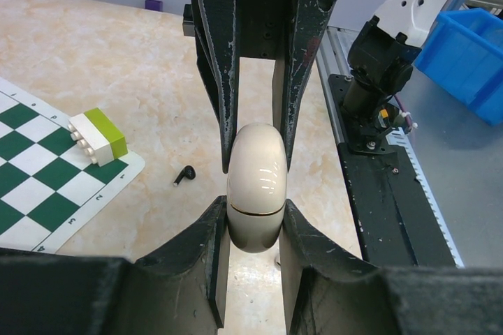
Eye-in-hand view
1. How wide is the case near (255,188) from the gripper's point of view (centimetres)?
2.2 cm
2. The length of the case near (255,188) is what (centimetres)?
5.2 cm
3. As seen in the photo, which lies farther from the camera: the yellow-green block near (110,132) or the blue bin near (490,63)?
the blue bin
4. From the camera, how far is the case near (255,188) (centimetres)?
10.5 cm
